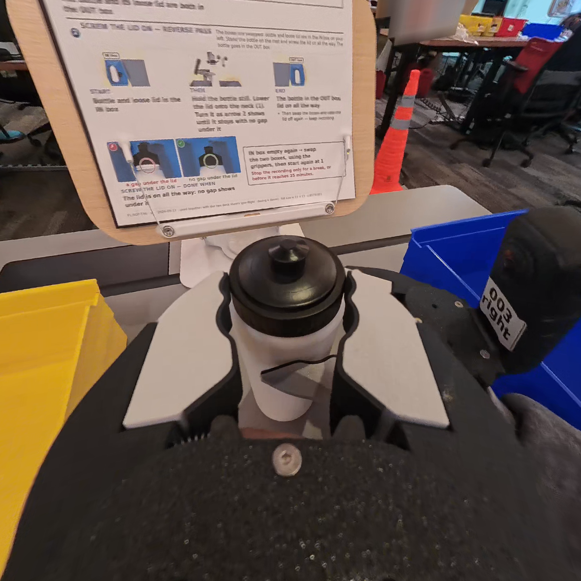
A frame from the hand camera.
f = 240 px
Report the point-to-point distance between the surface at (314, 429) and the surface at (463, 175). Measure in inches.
~103.6 inches
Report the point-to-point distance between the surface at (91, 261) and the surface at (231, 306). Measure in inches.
~16.2 inches
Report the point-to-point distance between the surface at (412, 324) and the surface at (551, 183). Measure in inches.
~121.1 inches
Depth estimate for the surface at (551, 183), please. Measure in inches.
~81.4 inches
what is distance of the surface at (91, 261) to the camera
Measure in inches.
~16.3 inches
